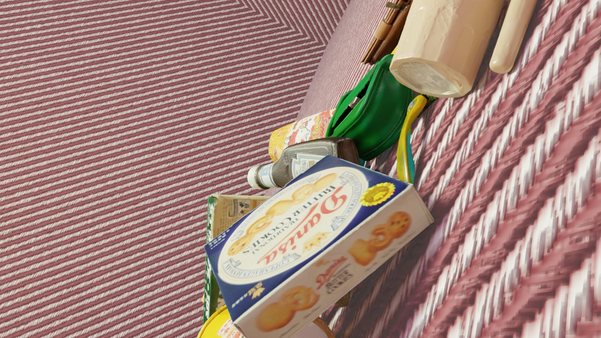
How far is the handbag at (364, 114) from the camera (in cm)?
58.0
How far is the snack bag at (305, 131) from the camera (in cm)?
84.9
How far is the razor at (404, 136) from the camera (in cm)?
46.4
